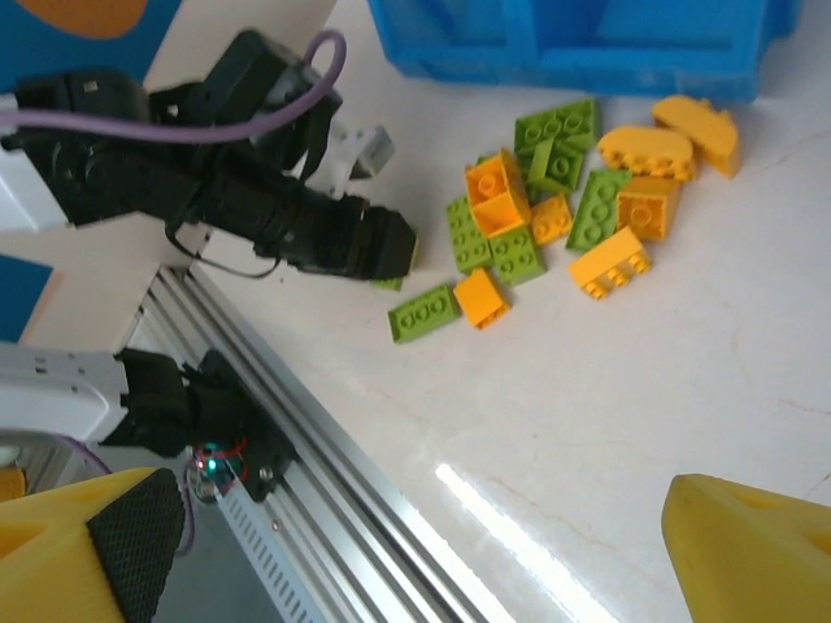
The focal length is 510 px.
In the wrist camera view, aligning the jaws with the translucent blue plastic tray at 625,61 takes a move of 135 mm right and 70 mm up.
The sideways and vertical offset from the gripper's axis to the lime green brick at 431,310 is 11 mm right and 122 mm down.
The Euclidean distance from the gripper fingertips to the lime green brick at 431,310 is 341 mm.
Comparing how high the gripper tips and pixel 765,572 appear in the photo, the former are higher.
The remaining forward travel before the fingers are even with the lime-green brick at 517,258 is 293 mm.
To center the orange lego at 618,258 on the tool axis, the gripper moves 130 mm right and 46 mm down.
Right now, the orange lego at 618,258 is 279 mm from the gripper tips.
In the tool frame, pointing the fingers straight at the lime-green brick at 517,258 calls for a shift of 74 mm right and 65 mm down.
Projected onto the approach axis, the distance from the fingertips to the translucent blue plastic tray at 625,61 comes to 304 mm.
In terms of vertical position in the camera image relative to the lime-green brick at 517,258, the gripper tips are further down.
